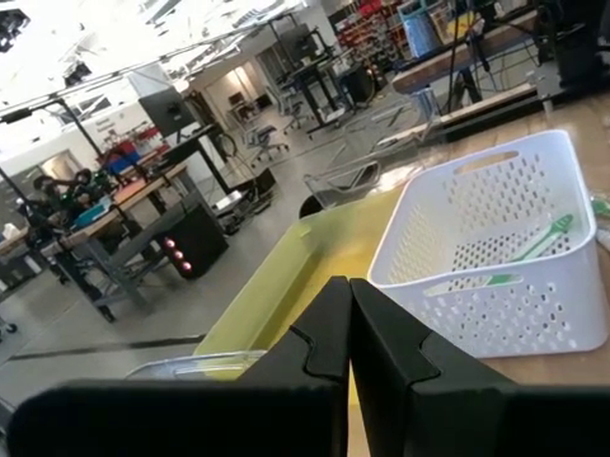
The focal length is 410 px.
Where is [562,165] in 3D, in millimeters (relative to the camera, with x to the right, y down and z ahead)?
(233, -57, 364)

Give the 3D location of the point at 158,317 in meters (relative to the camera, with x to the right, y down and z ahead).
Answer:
(-1.180, 0.721, 3.324)

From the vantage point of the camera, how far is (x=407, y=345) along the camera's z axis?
0.068 m

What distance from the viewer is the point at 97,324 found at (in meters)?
3.931

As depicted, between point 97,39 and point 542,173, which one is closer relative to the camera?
point 542,173

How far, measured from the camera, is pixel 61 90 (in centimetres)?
454.6

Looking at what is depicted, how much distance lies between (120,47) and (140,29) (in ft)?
1.121

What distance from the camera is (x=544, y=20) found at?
59.0 cm

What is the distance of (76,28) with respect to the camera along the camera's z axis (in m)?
4.582

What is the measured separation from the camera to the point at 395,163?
2.579 feet

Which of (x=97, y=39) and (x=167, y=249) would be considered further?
(x=97, y=39)

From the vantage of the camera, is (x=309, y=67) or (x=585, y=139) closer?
(x=585, y=139)

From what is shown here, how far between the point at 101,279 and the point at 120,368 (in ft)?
4.185

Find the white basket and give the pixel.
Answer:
(502, 254)

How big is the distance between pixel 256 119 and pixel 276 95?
430mm

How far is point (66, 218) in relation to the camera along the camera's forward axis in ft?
11.302

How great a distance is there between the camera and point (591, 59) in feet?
1.932

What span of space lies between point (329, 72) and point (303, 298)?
17.597ft
